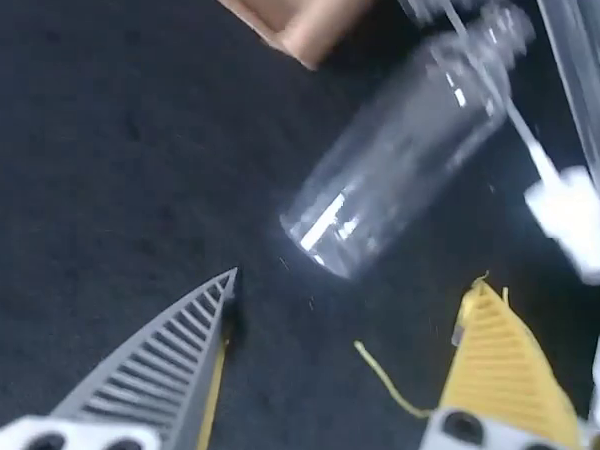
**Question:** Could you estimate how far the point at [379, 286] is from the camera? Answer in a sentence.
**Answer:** The point at [379, 286] lies at roughly 21.8 cm from the camera.

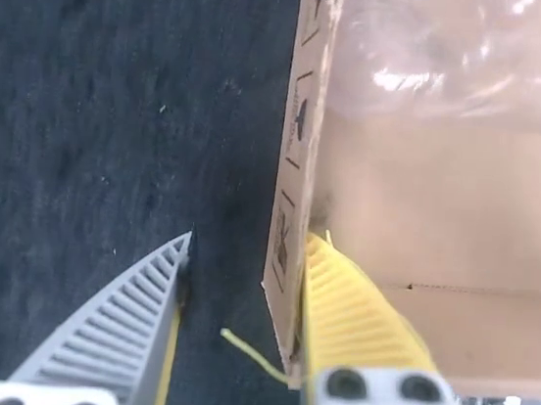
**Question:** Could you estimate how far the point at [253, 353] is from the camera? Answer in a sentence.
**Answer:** The point at [253, 353] lies at roughly 15.8 cm from the camera.

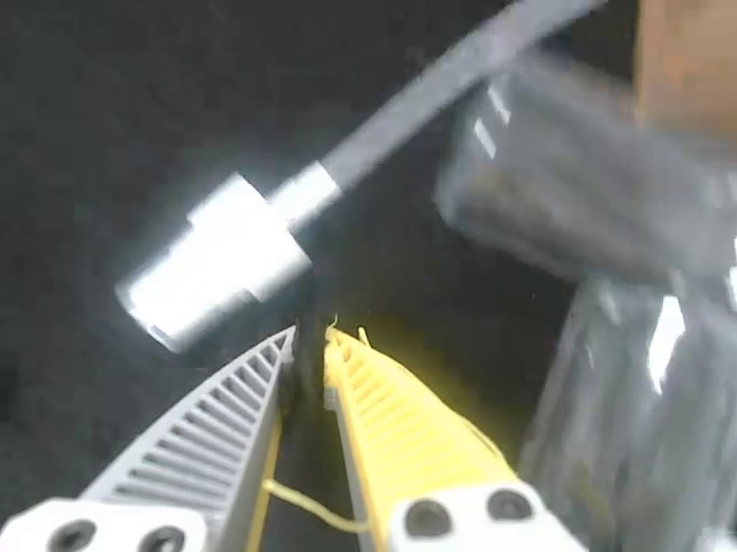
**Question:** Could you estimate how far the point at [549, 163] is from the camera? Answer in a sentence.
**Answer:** The point at [549, 163] lies at roughly 15.9 cm from the camera.

